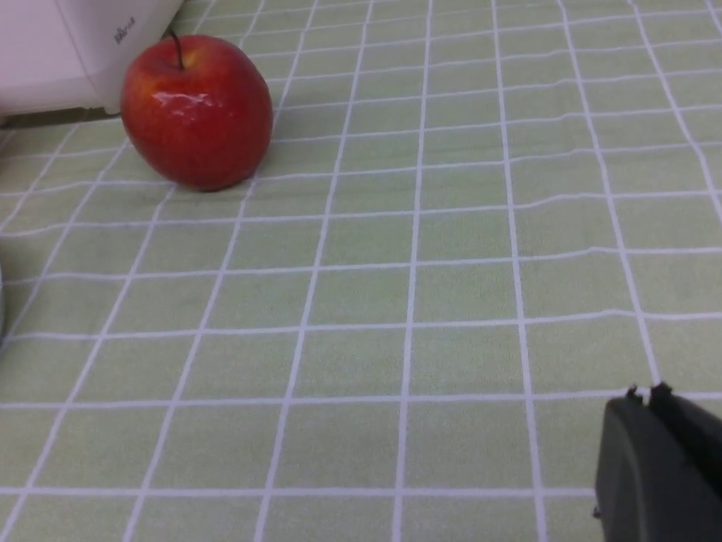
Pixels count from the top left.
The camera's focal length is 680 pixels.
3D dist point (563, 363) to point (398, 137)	7.5 in
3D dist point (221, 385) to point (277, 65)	11.2 in
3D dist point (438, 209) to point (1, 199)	10.6 in
